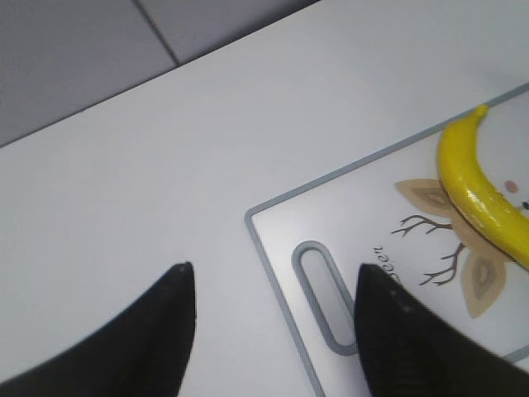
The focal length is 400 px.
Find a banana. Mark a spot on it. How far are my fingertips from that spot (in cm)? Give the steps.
Where the fingertips would meet: pixel (274, 295), depth ≈ 12.0 cm
Banana: pixel (474, 196), depth ≈ 36.9 cm
Forward = object depth - fingertip depth = 36.9 - 12.0 = 24.9 cm
Right of the fingertips ≈ 18.5 cm
Down from the fingertips ≈ -2.3 cm
Total distance = √(forward² + right² + down²) = √(24.9² + 18.5² + (-2.3)²) = 31.1 cm
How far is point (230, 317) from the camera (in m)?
0.41
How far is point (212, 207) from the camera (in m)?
0.45
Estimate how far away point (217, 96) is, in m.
0.48
